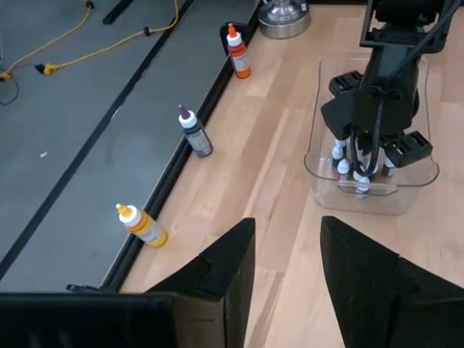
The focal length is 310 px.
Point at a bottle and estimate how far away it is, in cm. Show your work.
Pixel: (140, 223)
Edges: (132, 233), (148, 214)
Size in pixels = √((148 − 132)² + (233 − 214)²) = 25 px
Real size ≈ 3.5 cm
Depth = focal length × real size ÷ size in pixels = 310 × 3.5 ÷ 25 = 43.4 cm
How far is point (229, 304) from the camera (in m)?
0.062
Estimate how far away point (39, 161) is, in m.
1.973
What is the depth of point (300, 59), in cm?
69.6
